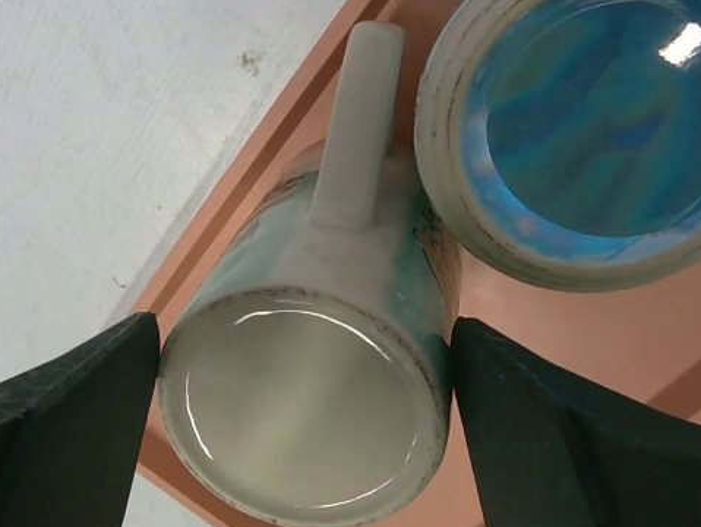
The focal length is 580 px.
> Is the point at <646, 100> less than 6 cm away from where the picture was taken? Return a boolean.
False
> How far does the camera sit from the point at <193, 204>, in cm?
29.2 cm
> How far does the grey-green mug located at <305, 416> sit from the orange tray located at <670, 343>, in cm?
20.1 cm
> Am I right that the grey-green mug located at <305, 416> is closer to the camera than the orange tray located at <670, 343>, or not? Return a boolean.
True
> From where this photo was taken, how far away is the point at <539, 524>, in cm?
9.4 cm
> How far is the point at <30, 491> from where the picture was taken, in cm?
7.8 cm
